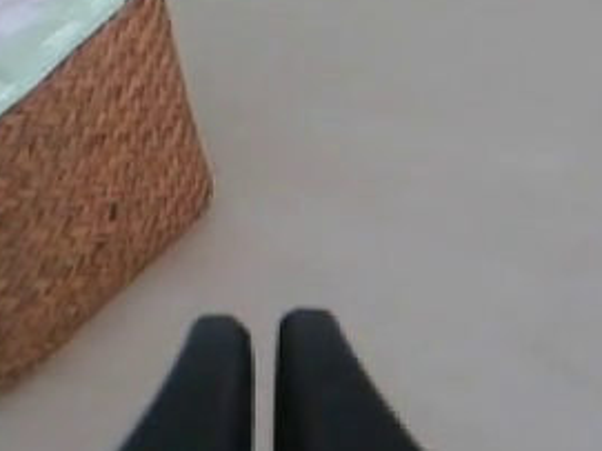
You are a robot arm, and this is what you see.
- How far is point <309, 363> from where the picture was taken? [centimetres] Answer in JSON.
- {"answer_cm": 10.5}
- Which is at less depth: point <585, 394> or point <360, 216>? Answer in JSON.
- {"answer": "point <585, 394>"}
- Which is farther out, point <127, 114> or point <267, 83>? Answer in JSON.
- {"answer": "point <267, 83>"}
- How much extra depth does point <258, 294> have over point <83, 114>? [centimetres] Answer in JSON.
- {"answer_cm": 8.1}
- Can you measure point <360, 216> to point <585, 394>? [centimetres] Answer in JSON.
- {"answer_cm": 14.2}
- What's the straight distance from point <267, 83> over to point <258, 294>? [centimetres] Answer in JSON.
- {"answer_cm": 15.5}
